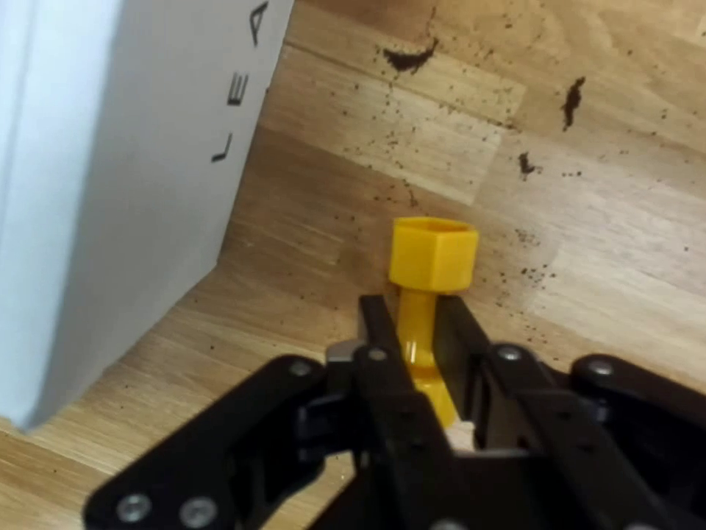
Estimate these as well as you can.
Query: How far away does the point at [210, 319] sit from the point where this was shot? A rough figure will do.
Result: 8 in
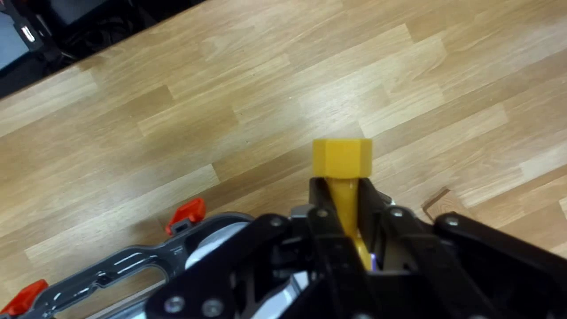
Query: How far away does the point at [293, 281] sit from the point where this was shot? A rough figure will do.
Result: 10 in
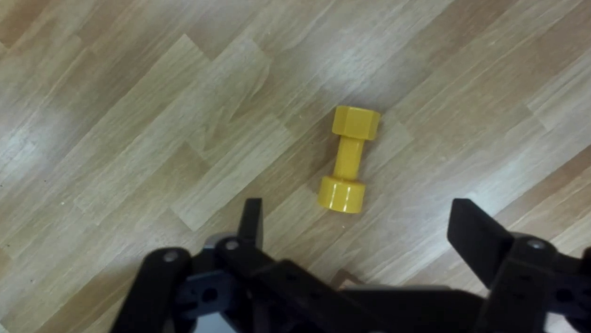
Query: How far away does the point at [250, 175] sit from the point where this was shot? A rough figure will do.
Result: 10 in
